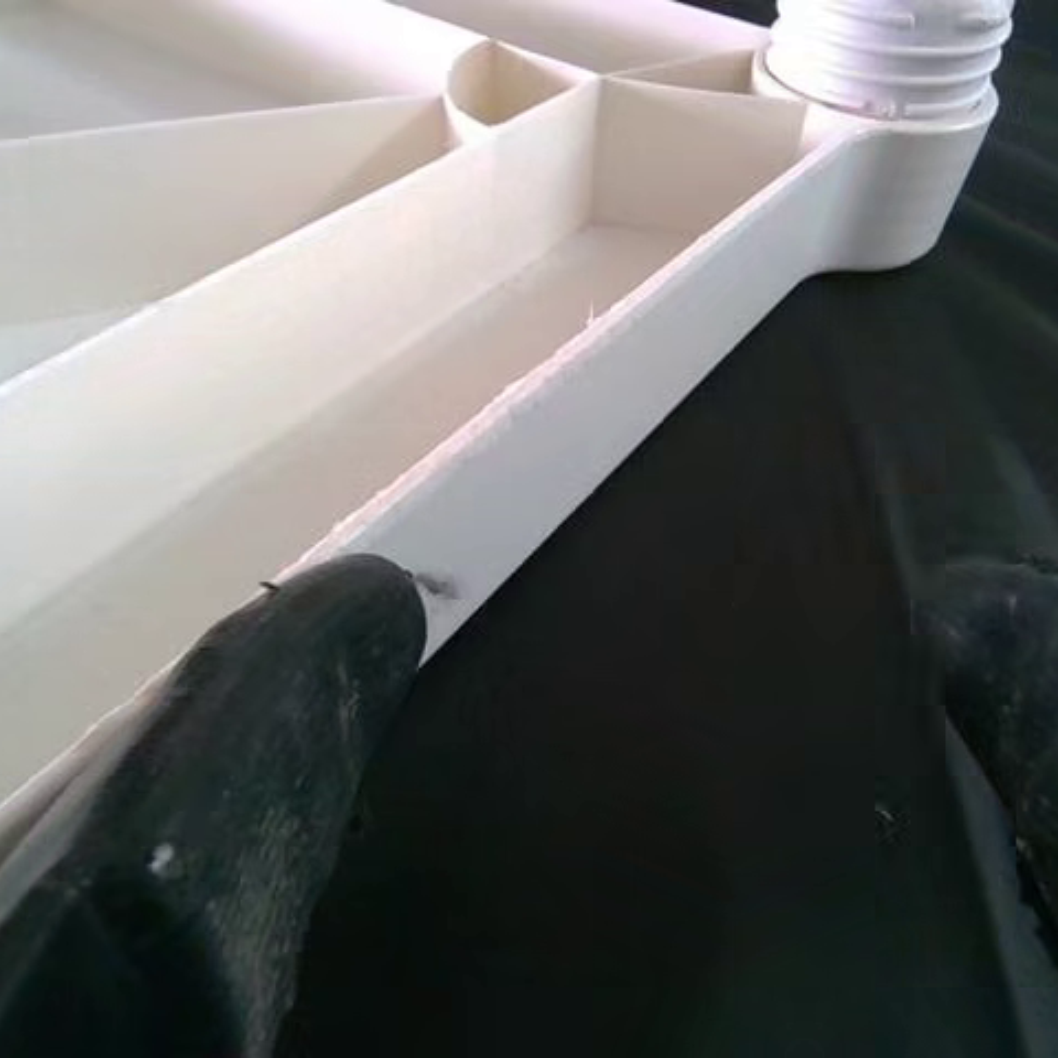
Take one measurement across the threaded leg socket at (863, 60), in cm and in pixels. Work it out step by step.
Physical span ≈ 5.3 cm
Endpoints: (759, 60), (999, 60)
Span in pixels = 999 − 759 = 240 px
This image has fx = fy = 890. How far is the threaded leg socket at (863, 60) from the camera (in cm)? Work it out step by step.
Distance = focal length × physical span / span in pixels = 890 × 5.3 / 240 = 19.7 cm
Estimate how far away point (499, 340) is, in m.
0.179
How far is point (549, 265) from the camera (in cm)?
19.9
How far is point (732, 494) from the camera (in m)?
0.166
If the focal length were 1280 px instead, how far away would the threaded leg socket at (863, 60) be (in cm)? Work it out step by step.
Distance = focal length × physical span / span in pixels = 1280 × 5.3 / 240 = 28.3 cm
